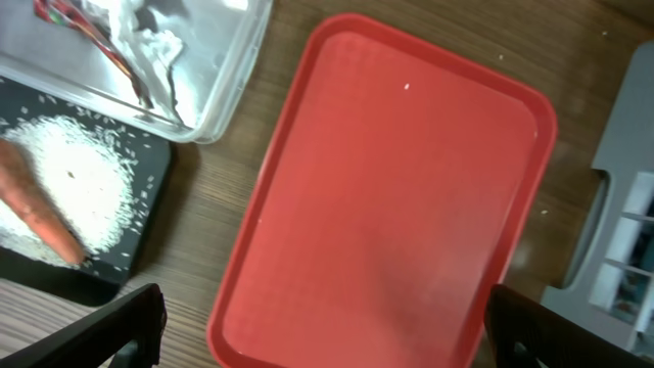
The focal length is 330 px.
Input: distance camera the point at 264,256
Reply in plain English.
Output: The point at 264,256 appears at a camera distance of 36.8cm.
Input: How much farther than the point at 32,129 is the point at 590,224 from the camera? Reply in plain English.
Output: The additional distance from the camera to the point at 590,224, beyond the point at 32,129, is 5.8cm.
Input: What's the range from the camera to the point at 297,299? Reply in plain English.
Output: The depth of the point at 297,299 is 37.4cm.
